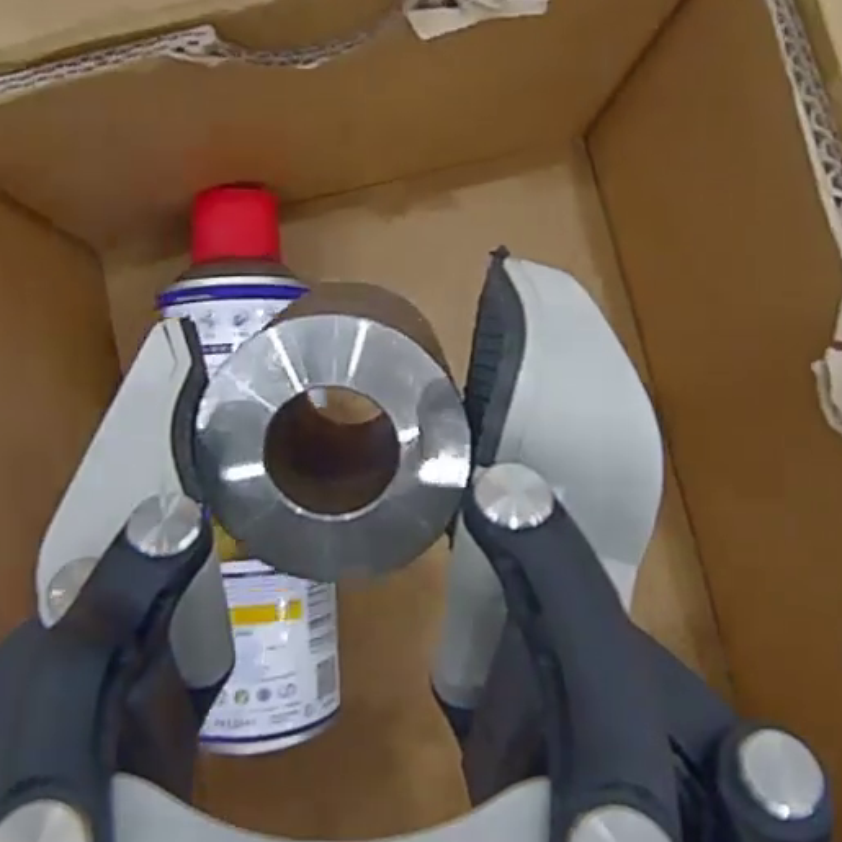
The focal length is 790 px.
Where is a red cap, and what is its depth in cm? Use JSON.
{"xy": [236, 221], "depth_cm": 29.0}
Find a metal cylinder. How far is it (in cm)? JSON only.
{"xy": [331, 430], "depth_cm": 10.6}
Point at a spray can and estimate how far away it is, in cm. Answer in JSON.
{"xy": [280, 695], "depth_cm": 25.5}
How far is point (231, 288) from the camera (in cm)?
26.8
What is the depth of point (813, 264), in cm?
19.1
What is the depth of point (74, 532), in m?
0.092
